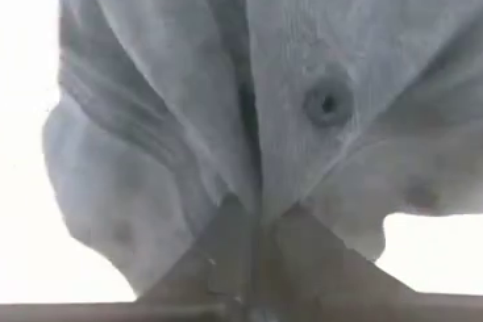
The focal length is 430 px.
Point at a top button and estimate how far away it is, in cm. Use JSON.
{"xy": [329, 103], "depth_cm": 10.3}
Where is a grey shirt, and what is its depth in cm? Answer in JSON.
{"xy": [320, 53], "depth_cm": 10.3}
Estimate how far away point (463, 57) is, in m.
0.10
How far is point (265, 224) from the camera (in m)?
0.09
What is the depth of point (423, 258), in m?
0.16
